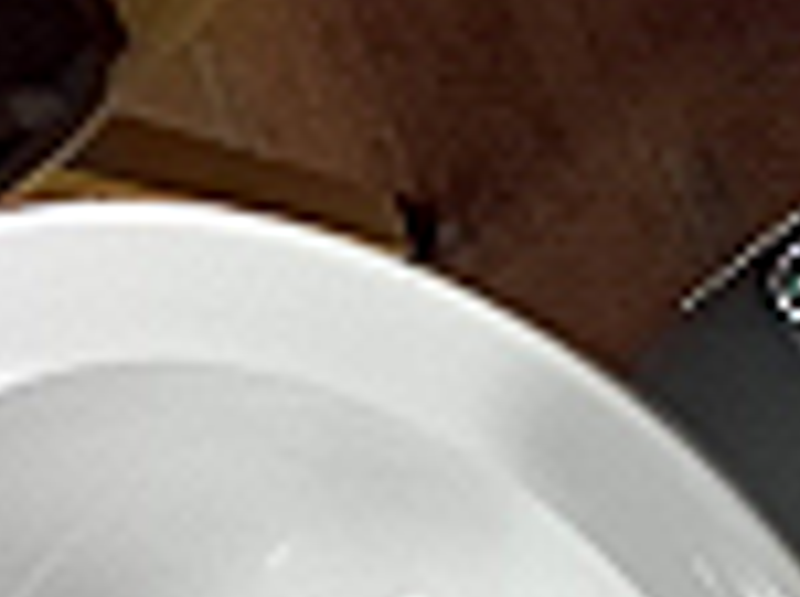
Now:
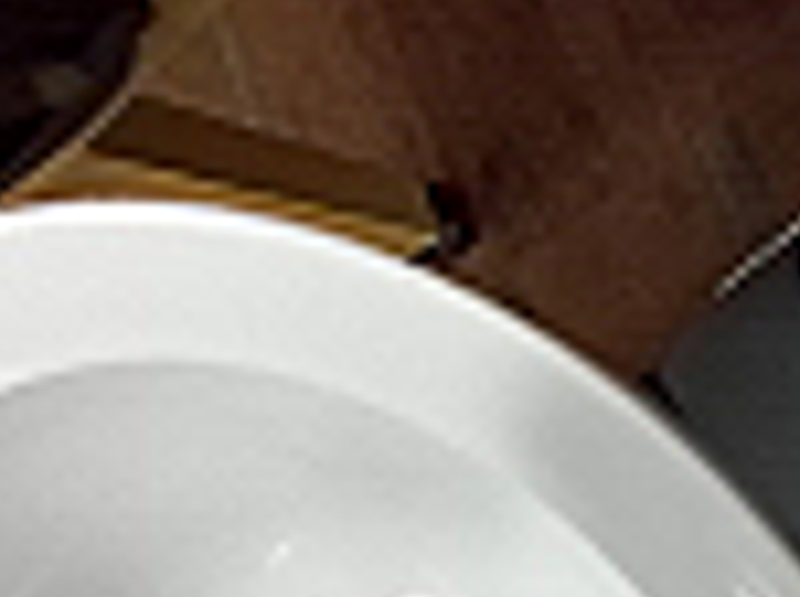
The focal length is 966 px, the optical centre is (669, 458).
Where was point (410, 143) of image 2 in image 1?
[384, 159]
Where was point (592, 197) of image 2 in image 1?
[562, 214]
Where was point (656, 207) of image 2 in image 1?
[624, 225]
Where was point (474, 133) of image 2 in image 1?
[446, 150]
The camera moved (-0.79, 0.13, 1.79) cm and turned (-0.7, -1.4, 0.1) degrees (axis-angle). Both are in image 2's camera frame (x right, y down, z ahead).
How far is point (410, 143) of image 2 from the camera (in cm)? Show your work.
In image 1: (384, 159)
Lens distortion: small
With the camera's turn undone = (384, 159) rotated by (0.7, 1.4, -0.1) degrees = (408, 149)
Shift in y = 149 - 143 = 6 px, too small to triangulate
Depth by eye ≈ 121.3 cm
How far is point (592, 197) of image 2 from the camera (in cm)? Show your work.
In image 1: (562, 214)
Lens distortion: small
With the camera's turn undone = (562, 214) rotated by (0.7, 1.4, -0.1) degrees = (585, 202)
Shift in x = 585 - 592 = -7 px, too small to triangulate
Depth by eye ≈ 107.3 cm
